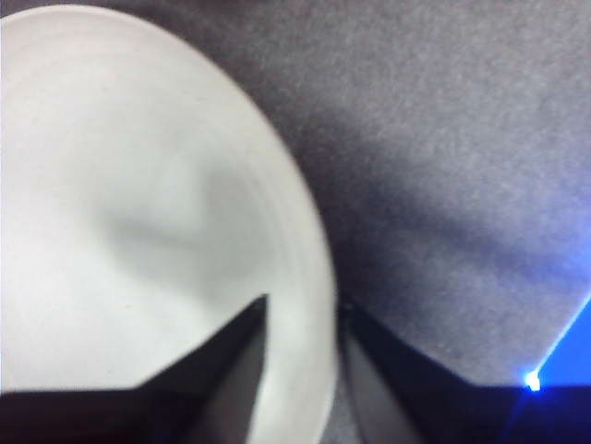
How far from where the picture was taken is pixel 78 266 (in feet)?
0.57

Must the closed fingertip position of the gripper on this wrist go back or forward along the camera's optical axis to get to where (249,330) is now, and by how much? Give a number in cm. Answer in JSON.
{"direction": "back", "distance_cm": 2.8}

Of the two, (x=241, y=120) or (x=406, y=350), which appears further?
(x=241, y=120)

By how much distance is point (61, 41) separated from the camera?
0.497 feet

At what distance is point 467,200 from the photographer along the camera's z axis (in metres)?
0.13

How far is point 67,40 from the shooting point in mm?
151

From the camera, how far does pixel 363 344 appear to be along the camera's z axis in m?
0.10

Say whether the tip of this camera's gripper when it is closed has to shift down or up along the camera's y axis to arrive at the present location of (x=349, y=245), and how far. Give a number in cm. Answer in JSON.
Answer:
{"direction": "up", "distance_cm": 1.9}

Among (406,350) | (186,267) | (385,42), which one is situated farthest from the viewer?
(186,267)

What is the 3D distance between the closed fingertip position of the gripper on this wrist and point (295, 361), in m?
0.03

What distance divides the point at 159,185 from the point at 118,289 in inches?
1.87

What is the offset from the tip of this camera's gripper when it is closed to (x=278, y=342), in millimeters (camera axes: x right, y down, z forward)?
(-8, 16, 16)

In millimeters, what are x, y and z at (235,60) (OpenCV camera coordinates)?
(-23, -57, 147)

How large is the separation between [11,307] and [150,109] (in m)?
0.12

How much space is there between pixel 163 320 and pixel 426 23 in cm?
14.2

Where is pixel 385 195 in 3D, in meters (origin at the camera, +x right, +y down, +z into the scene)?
(0.028, -0.009, 0.141)

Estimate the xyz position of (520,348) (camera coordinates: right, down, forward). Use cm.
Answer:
(7.0, 4.1, 13.6)

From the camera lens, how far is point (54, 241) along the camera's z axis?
178 mm

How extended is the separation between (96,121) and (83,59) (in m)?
0.02

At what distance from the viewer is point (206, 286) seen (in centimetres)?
15.8

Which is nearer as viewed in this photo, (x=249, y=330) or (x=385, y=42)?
(x=249, y=330)

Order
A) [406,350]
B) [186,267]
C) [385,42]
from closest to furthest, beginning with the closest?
[406,350] → [385,42] → [186,267]

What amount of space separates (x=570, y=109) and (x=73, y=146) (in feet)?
0.57

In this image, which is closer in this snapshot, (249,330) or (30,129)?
(249,330)

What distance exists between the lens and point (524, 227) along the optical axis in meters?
0.13

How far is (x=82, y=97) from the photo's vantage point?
0.524 ft

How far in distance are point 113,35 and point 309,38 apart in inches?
2.72
